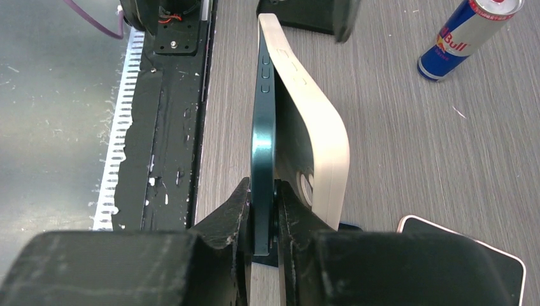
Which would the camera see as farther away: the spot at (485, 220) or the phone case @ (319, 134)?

the spot at (485, 220)

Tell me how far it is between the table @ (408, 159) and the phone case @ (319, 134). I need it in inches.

13.6 in

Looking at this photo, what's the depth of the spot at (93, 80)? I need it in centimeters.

43.4 cm

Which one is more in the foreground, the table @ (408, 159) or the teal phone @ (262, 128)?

the teal phone

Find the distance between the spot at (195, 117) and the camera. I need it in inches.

16.3 in

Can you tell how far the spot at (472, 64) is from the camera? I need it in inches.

16.6 in

